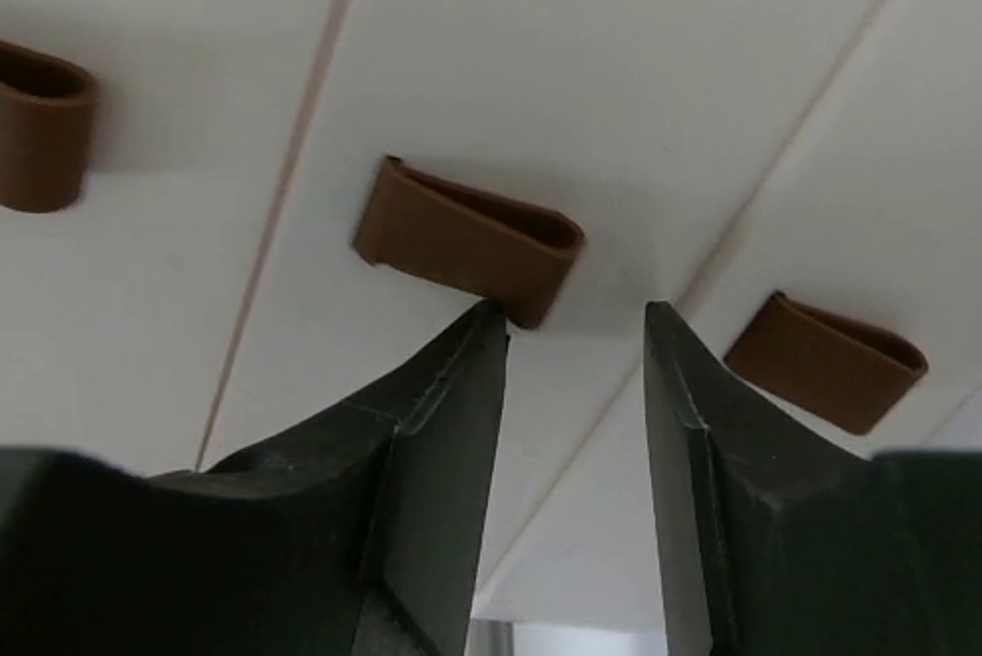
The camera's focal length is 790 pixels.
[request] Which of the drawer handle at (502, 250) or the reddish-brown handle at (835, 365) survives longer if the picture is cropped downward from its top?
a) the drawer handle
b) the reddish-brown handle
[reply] b
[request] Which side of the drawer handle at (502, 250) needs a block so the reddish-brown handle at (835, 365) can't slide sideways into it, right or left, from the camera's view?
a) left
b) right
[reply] b
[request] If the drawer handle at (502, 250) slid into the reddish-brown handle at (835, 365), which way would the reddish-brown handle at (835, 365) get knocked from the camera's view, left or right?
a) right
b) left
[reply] a
